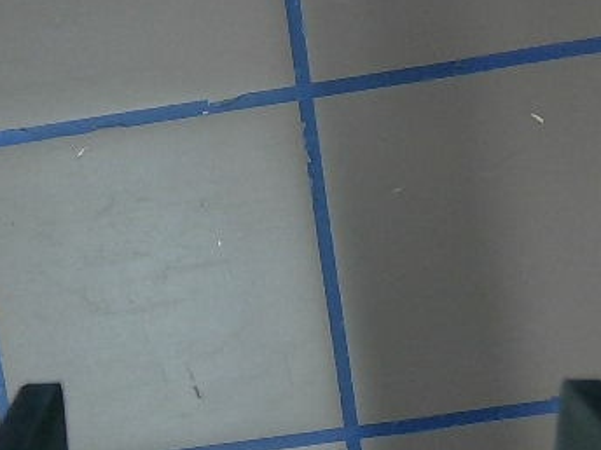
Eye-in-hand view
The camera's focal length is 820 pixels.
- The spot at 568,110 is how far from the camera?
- about 54.0 cm
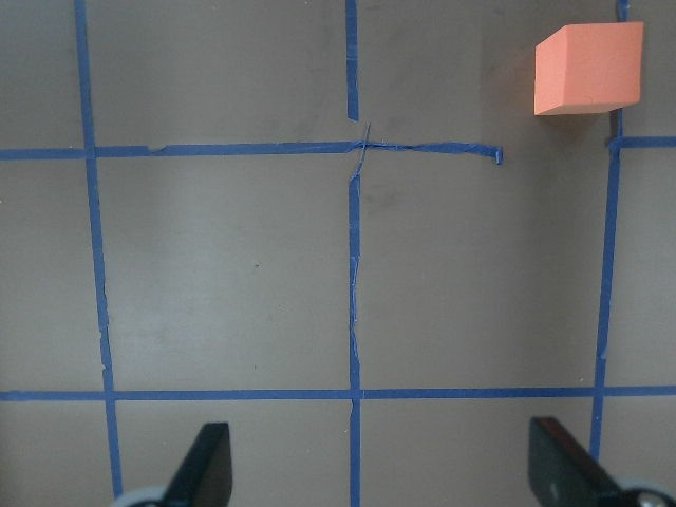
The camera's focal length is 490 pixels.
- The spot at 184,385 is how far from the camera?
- about 48.8 cm
